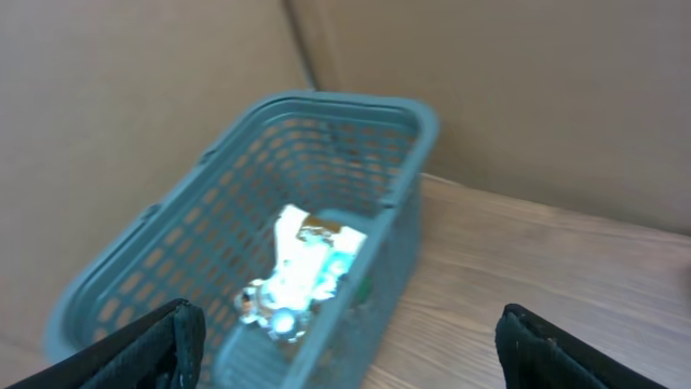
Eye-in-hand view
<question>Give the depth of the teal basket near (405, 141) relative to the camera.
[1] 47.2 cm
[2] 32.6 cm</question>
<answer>1</answer>
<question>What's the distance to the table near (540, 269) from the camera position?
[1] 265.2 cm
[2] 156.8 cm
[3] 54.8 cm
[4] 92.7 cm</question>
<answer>3</answer>
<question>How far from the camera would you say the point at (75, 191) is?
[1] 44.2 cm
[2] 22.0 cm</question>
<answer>1</answer>
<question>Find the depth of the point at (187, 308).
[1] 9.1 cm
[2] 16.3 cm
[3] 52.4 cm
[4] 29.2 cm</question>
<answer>1</answer>
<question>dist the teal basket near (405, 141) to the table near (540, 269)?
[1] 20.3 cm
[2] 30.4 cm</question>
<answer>2</answer>
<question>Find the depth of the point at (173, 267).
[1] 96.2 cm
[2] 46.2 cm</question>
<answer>2</answer>
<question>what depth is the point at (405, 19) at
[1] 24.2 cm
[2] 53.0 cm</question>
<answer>2</answer>
